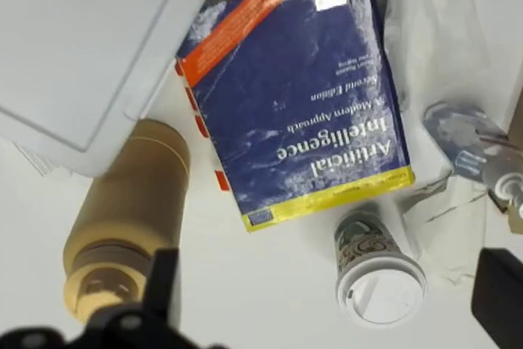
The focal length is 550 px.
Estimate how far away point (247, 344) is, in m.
0.753
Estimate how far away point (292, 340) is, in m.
0.745
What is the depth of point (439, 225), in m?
0.635
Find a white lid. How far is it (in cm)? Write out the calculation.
Position in the image: (382, 284)
Endpoints: (337, 290), (425, 290)
Apparent size = 425 - 337 = 88 px
Physical size ≈ 8.8 cm
Distance from the camera = focal length * physical size / apparent size = 550 * 8.8 / 88 = 55.0 cm
